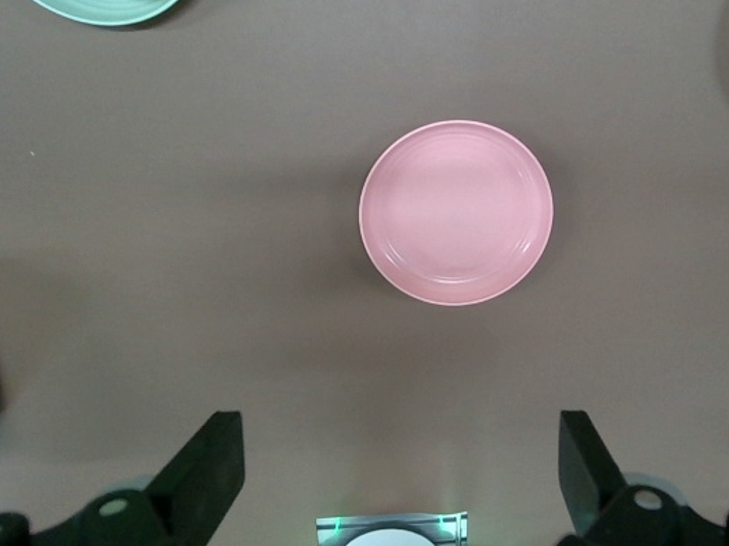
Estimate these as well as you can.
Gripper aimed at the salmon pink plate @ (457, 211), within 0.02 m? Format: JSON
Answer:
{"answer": false}
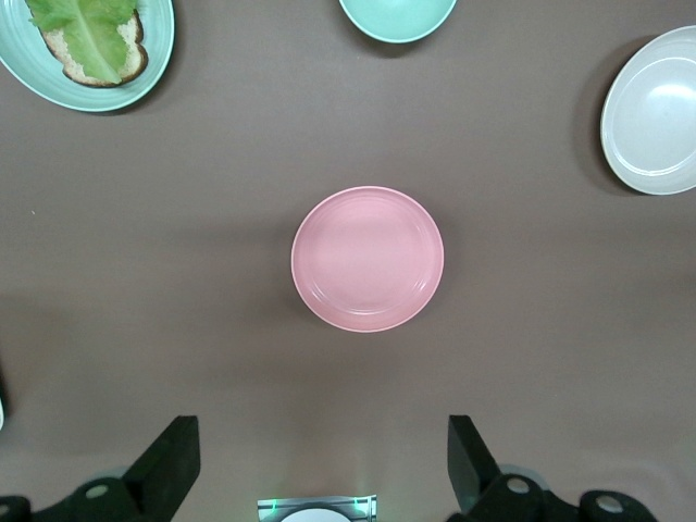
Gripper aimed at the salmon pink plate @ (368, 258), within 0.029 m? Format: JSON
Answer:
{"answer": false}
